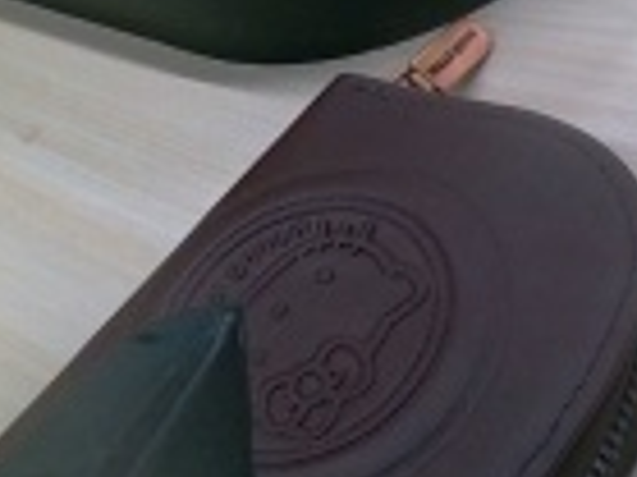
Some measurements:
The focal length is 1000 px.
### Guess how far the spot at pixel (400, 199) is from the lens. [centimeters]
Roughly 16.5 cm.

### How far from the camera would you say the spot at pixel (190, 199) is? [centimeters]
Approximately 22.7 cm.

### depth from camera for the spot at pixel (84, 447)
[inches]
Maybe 3.0 in.

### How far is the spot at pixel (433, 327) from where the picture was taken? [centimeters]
Estimated at 14.7 cm.

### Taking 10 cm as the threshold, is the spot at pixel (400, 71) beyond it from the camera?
yes

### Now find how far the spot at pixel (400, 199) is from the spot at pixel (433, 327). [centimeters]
My estimate is 2.7 cm.

